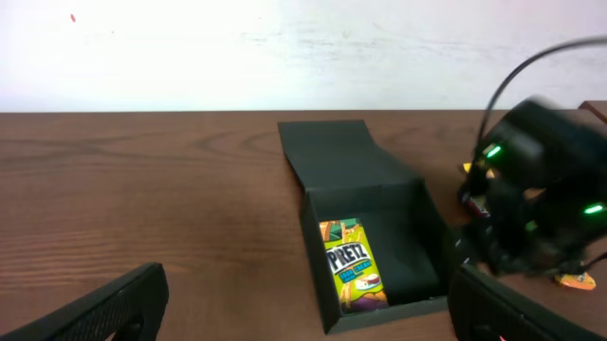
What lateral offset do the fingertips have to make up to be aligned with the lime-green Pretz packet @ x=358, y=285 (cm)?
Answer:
Right by 7 cm
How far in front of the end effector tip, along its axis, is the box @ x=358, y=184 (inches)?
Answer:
14 in
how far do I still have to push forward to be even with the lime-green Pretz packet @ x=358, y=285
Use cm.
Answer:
24 cm
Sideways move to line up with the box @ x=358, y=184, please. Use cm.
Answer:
Right by 8 cm
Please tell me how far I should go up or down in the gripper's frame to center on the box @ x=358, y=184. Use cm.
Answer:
Down by 16 cm
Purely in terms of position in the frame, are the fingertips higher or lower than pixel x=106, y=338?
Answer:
Higher
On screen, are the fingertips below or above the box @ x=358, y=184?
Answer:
Below
